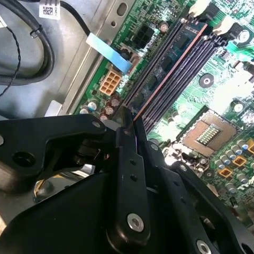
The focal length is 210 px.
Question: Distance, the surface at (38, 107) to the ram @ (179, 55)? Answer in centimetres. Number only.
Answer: 13.6

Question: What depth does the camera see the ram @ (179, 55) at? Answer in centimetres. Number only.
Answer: 15.6

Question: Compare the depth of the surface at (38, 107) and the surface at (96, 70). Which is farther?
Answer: surface at (38, 107)

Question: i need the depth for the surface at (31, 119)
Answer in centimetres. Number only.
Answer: 8.7

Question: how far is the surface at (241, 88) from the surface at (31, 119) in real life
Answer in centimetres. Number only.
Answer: 16.4

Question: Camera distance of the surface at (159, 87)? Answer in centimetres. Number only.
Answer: 16.9

